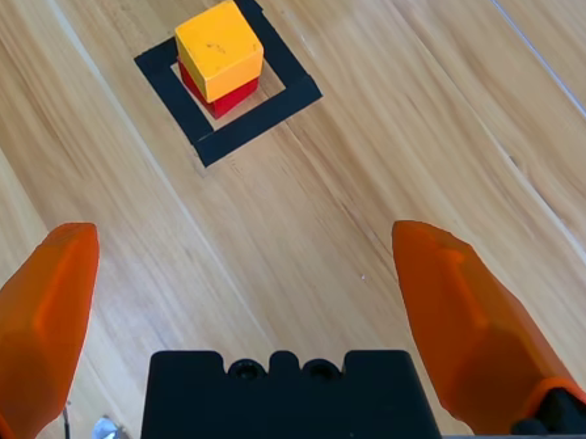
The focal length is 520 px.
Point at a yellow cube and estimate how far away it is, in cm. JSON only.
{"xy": [220, 50], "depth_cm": 30.3}
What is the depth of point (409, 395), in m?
0.08
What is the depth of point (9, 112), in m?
0.38
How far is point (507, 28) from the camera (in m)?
0.39
